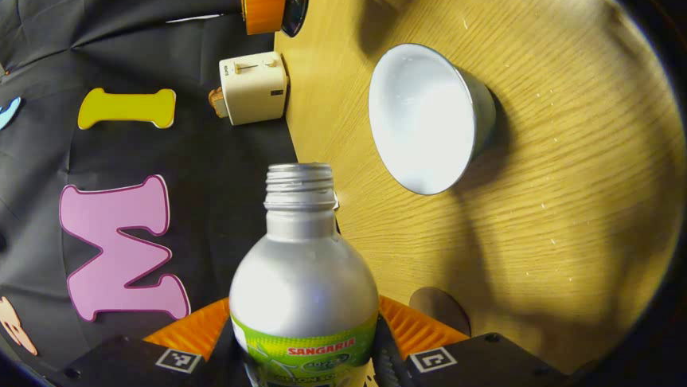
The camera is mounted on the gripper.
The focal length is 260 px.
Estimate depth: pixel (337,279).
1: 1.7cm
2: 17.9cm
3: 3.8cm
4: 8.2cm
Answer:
4
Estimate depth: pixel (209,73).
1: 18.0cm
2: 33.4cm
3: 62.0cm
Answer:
3
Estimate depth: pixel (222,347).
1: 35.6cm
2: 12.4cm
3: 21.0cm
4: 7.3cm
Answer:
4
